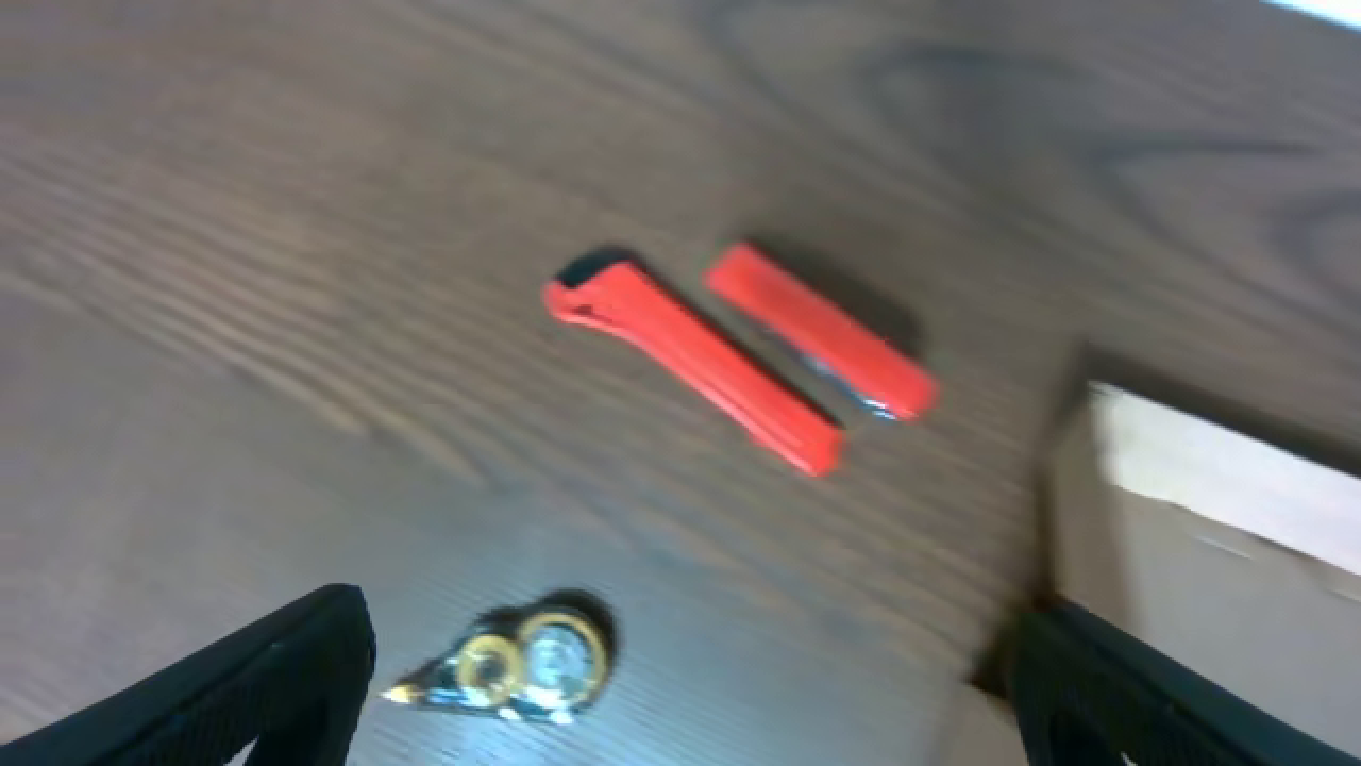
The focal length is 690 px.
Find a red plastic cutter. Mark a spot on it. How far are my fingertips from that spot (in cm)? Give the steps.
Where the fingertips would meet: at (680, 627), depth ≈ 9.5 cm
Red plastic cutter: at (602, 296), depth ≈ 31.1 cm
Forward = object depth - fingertip depth = 31.1 - 9.5 = 21.6 cm
Right of the fingertips ≈ -3.7 cm
Down from the fingertips ≈ -7.2 cm
Distance = √(forward² + right² + down²) = √(21.6² + (-3.7)² + (-7.2)²) = 23.1 cm
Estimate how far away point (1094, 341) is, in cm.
32.1
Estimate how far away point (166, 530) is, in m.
0.308
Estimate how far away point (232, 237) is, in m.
0.331
